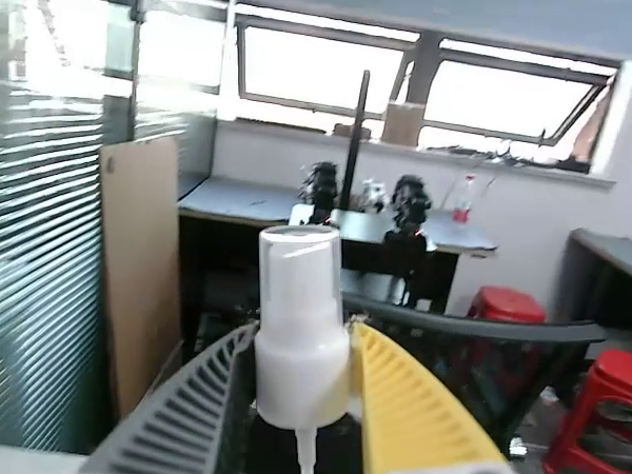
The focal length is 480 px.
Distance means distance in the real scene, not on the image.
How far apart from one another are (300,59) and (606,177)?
54.82 inches

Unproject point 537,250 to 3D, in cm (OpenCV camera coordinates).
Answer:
(100.2, 5.9, 219.0)

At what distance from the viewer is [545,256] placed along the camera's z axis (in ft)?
7.214

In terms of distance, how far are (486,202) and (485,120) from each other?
357mm

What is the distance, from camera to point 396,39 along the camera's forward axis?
6.351 ft

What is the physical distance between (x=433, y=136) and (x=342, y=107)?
423 millimetres

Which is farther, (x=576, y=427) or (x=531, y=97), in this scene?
(x=531, y=97)

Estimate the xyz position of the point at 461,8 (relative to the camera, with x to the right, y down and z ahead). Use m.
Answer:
(0.566, -0.886, 1.863)

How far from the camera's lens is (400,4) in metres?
1.856

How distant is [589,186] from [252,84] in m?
1.513

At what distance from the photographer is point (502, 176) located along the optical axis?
2079 mm

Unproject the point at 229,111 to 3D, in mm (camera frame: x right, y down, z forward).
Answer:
(-371, -537, 2024)

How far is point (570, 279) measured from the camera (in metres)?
2.222

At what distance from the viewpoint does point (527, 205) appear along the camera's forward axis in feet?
6.969

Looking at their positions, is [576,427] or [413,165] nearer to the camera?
[576,427]

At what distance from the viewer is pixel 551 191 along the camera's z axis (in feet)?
6.902

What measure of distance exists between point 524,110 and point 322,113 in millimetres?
865

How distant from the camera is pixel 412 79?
6.600 feet

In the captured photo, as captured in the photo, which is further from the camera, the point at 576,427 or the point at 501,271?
the point at 501,271

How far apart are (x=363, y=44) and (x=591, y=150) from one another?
1076 mm

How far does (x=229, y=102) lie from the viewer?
201.5cm
